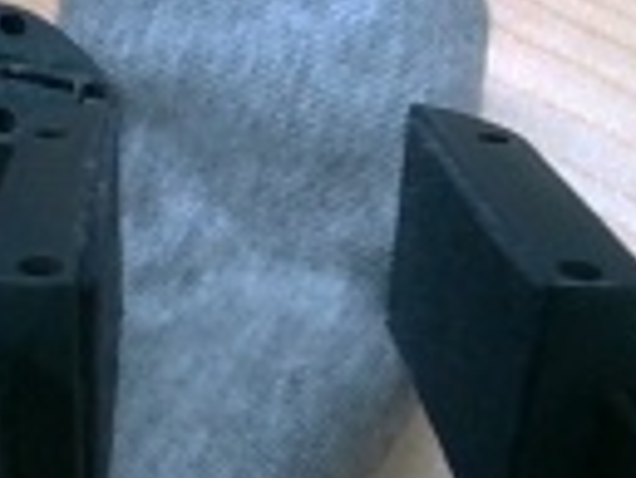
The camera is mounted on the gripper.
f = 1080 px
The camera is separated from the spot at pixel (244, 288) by 9.5cm.
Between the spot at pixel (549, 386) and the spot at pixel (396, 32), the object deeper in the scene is the spot at pixel (396, 32).
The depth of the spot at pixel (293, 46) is 9.8cm.
